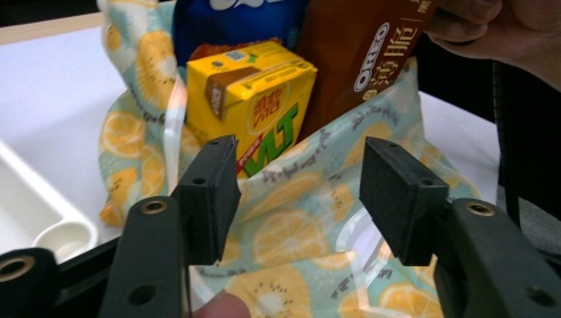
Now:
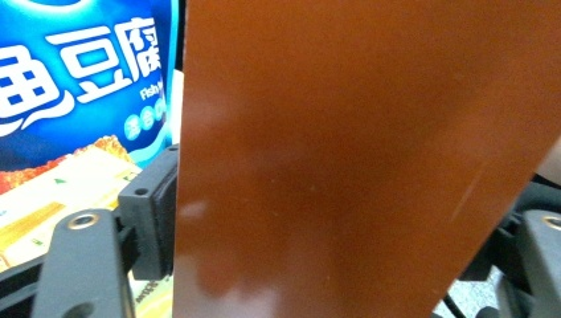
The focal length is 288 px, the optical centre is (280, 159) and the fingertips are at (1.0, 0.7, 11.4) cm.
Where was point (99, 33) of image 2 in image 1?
out of view
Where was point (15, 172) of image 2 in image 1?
[215, 46]
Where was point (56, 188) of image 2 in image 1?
[250, 60]
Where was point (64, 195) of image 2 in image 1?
[257, 64]
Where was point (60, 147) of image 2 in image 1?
[250, 32]
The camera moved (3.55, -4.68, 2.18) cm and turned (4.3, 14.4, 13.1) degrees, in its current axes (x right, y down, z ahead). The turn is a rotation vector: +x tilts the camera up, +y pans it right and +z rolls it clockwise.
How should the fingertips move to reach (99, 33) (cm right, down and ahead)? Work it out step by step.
Same point in image 1: out of view, so can't triangulate
Depth by eye ~ 16.5 cm
Right of the camera ~ -10.5 cm
Down from the camera ~ -7.3 cm
Offset = (right, down, depth) - fingertips = (-10.5, -7.3, 16.5) - (1.0, 0.7, 11.4) = (-11.5, -8.0, 5.1) cm
Would closing now pinch that exact spot? no
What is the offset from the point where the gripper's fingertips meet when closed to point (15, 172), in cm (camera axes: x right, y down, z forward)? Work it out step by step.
Same point in image 1: (215, 46)
Lens distortion: small
Without the rotation = (215, 46) rotated by (-4.3, -14.4, -13.1) degrees = (111, 87)
Parallax in x = 111 - 15 = 96 px
Pixels from centre = 111 - 280 = -169 px
Depth = (focal length * move right - pixels from centre * move ahead) / parallax = (288 * 3.55 - (-169) * 2.18) / 96 = (1022.4 - (-368.42)) / 96 = 1390.82 / 96 = 14.5 cm
Right of the camera ~ -13.5 cm
Down from the camera ~ 0.7 cm
Offset = (right, down, depth) - fingertips = (-13.5, 0.7, 14.5) - (1.0, 0.7, 11.4) = (-14.5, 0.0, 3.1) cm
Would closing now pinch that exact spot? no
